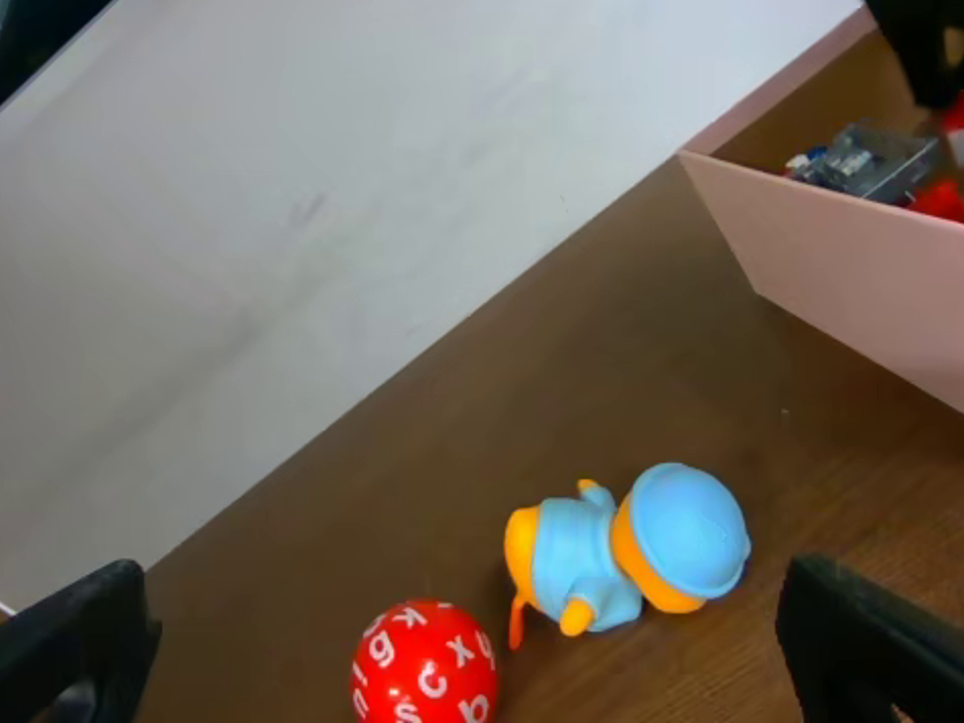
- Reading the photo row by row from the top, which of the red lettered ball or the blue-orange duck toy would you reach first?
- the blue-orange duck toy
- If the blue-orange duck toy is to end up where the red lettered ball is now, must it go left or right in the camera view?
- left
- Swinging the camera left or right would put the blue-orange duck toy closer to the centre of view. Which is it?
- right
